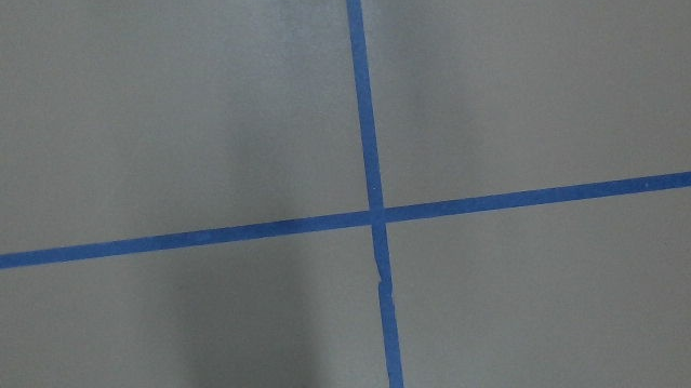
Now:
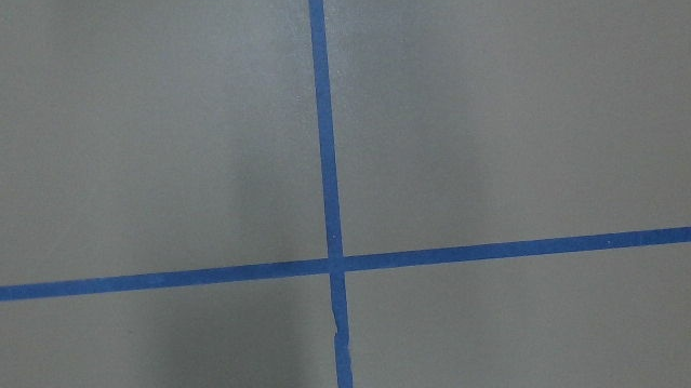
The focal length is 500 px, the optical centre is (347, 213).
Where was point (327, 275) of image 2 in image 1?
[368, 226]
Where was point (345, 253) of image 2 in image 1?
[386, 205]
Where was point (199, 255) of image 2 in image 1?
[243, 211]
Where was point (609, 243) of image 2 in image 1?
[647, 187]
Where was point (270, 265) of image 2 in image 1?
[313, 218]
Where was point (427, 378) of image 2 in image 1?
[469, 323]
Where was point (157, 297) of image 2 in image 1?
[204, 253]
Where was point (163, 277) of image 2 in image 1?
[209, 233]
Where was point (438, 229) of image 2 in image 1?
[477, 178]
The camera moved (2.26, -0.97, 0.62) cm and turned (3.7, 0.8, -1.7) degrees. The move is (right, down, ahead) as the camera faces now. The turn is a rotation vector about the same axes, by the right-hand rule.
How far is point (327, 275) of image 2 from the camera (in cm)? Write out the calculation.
Same point in image 1: (368, 226)
Lens distortion: small
With the camera's turn undone = (368, 226) rotated by (-3.7, -0.8, 1.7) degrees = (360, 259)
Parallax in x = 360 - 327 = 33 px
Pixels from centre = 360 - 347 = 13 px
Depth = (focal length * move right - pixels from centre * move ahead) / parallax = (500 * 2.26 - 13 * 0.62) / 33 = (1130 - 8.06) / 33 = 1121.94 / 33 = 34.0 cm
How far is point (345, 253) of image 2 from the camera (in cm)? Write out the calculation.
Same point in image 1: (386, 205)
Lens distortion: small
With the camera's turn undone = (386, 205) rotated by (-3.7, -0.8, 1.7) degrees = (379, 238)
Parallax in x = 379 - 345 = 34 px
Pixels from centre = 379 - 347 = 32 px
Depth = (focal length * move right - pixels from centre * move ahead) / parallax = (500 * 2.26 - 32 * 0.62) / 34 = (1130 - 19.84) / 34 = 1110.16 / 34 = 32.7 cm
